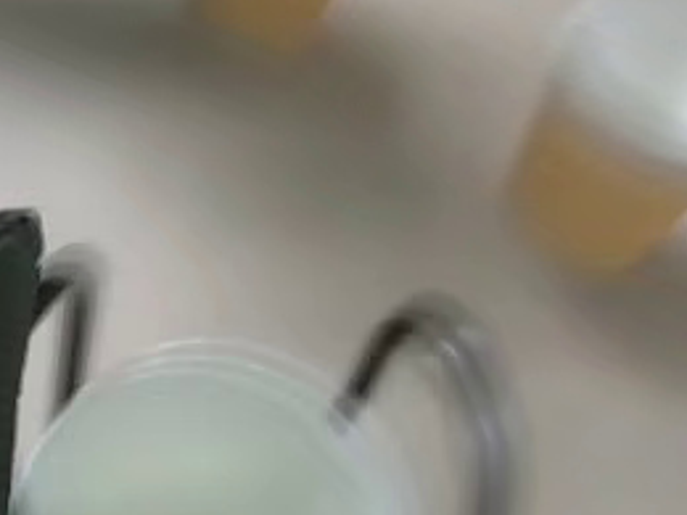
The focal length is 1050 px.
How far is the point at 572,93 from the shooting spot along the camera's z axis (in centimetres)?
34.4

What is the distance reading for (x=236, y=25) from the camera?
0.409 m

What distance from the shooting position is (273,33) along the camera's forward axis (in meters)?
0.406

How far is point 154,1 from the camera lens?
411 millimetres
